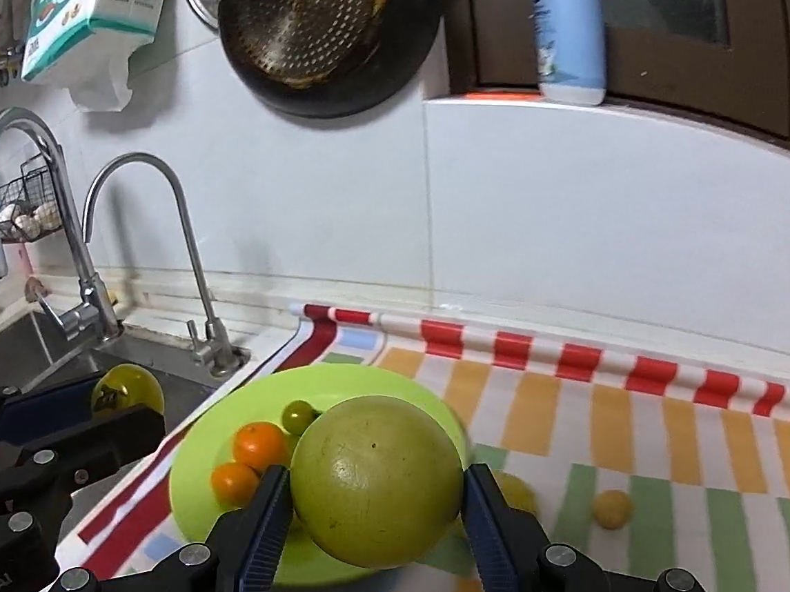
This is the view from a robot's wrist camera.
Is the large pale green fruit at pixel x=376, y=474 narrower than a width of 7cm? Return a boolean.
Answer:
True
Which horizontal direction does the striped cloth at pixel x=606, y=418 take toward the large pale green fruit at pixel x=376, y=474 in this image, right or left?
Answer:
left
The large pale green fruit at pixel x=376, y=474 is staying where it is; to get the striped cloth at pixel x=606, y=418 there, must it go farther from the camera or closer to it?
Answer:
closer
